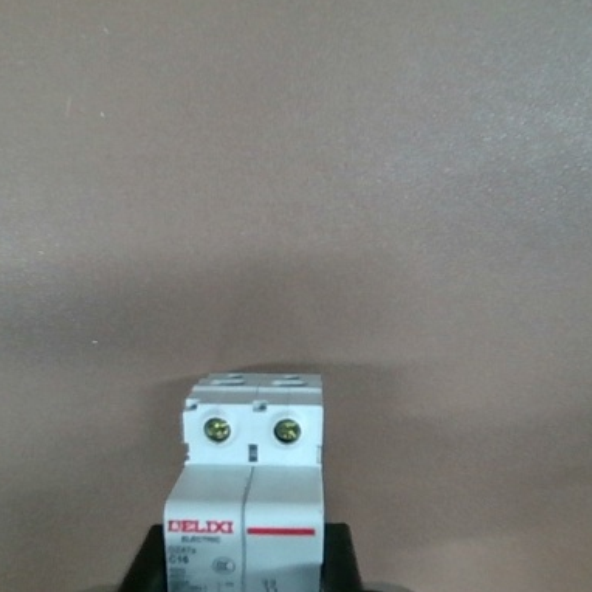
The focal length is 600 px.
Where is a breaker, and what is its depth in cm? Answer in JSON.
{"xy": [244, 516], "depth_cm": 13.4}
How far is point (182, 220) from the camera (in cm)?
18.5
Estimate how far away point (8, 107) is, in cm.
18.1
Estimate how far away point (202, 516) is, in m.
0.13
